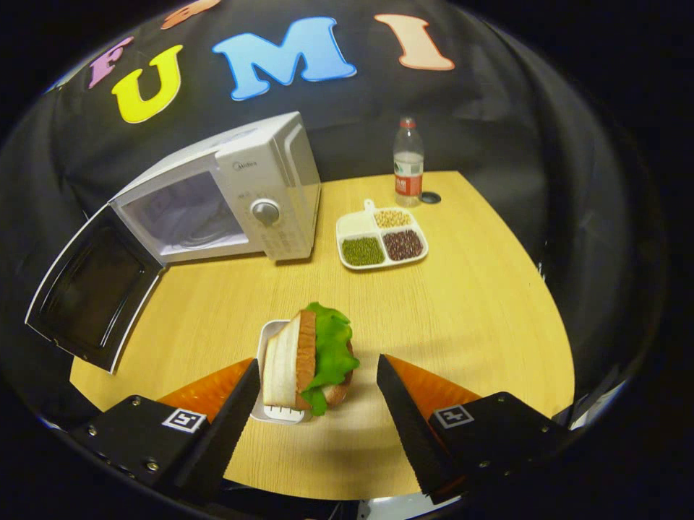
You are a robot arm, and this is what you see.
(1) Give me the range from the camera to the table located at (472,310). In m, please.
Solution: ~0.299 meters
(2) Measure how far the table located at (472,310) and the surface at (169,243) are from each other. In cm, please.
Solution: ~66.5 centimeters
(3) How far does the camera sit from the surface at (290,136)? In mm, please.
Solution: ~340 millimeters
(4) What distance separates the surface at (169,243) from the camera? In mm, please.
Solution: ~459 millimeters
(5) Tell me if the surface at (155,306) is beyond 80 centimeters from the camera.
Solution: no
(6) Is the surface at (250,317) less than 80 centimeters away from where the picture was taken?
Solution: yes
